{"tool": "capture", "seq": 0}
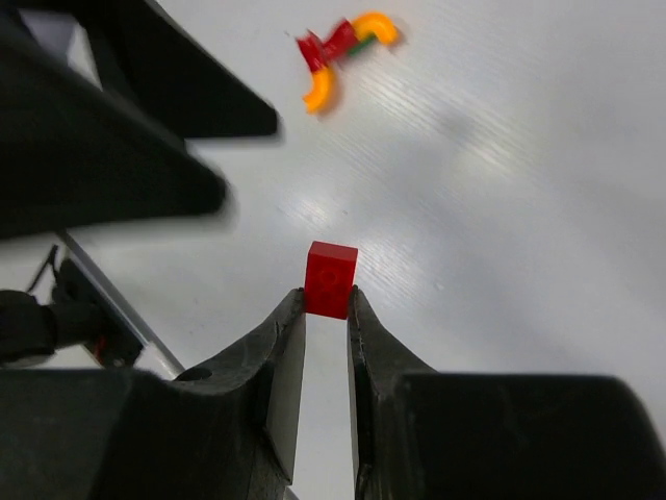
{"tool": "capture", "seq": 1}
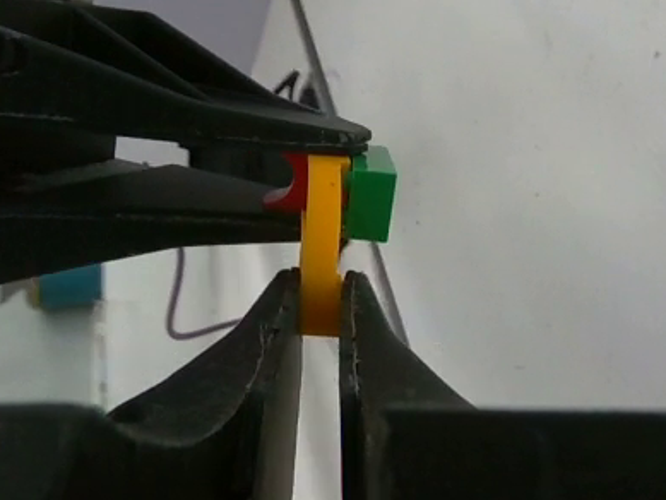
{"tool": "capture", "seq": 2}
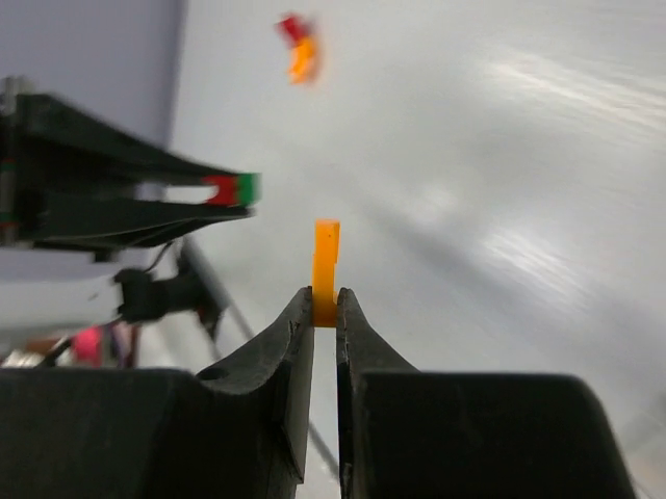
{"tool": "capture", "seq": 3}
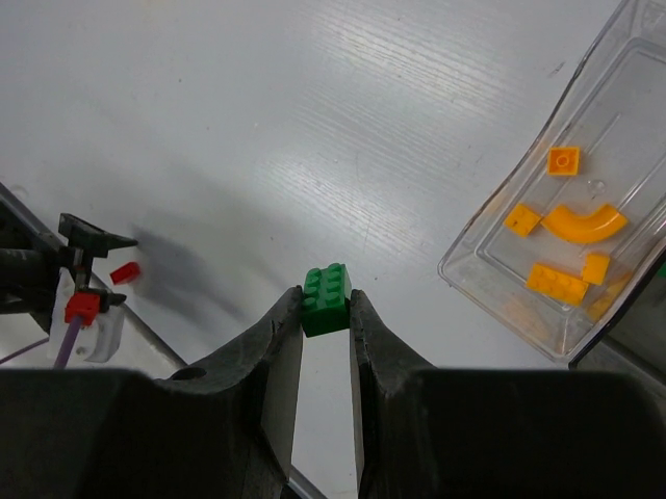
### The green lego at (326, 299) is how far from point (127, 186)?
16.6 inches

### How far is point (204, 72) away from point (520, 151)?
11.3 inches

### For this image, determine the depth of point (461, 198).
10.9 inches

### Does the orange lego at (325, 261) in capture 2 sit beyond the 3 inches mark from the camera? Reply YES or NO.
YES

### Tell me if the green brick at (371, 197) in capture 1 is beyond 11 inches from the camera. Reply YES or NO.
NO

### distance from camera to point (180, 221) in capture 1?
5.8 inches

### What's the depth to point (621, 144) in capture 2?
8.6 inches

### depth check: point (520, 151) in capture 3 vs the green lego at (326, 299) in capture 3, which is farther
point (520, 151) in capture 3

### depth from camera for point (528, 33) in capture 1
14.0 inches

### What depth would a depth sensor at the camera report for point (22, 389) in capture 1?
102.3 inches

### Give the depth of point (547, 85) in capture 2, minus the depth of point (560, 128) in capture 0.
-2.0 inches

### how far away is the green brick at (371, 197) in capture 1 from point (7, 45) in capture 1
3.2 inches

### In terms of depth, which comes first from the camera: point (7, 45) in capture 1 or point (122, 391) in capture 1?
point (7, 45) in capture 1

